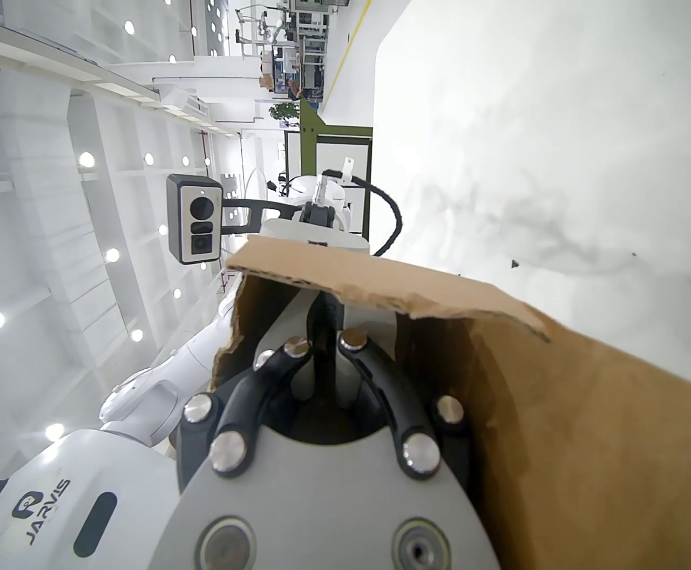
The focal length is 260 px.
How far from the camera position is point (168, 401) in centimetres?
47.0

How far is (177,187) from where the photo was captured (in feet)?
0.566

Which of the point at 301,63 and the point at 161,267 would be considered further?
the point at 161,267

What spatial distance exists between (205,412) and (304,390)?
0.031 meters

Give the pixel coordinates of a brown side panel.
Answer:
(567, 431)

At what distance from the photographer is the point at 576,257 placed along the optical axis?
0.167 metres

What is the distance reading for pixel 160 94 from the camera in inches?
151.70

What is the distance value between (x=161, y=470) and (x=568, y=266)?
1.724ft

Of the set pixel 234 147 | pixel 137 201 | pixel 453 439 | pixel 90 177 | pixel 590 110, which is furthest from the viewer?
pixel 234 147

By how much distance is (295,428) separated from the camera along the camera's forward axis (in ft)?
0.280

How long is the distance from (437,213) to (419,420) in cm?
32.3

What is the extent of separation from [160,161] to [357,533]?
606.3cm

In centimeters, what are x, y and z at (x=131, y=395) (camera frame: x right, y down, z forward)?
(-38.0, 23.1, 43.4)

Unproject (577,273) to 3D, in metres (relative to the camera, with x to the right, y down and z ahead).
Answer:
(0.162, 0.004, 0.166)

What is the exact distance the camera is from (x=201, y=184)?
0.182 metres

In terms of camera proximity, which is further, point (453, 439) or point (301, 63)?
point (301, 63)

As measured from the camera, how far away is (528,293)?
0.686 ft

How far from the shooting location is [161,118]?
15.045ft
